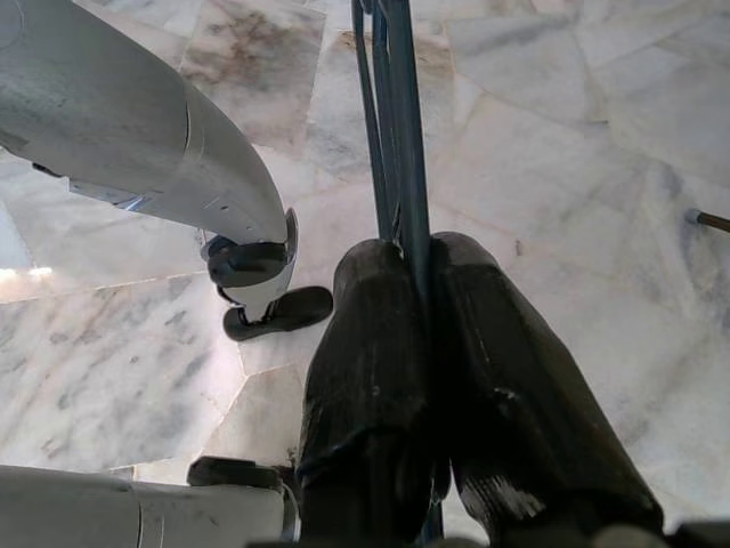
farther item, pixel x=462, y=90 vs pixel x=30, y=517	pixel x=462, y=90
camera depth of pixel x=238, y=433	0.755m
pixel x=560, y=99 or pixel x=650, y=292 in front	pixel x=650, y=292
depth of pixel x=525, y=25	1.143m
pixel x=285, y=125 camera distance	1.001m
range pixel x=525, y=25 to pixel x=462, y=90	0.278m
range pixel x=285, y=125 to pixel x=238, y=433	0.632m
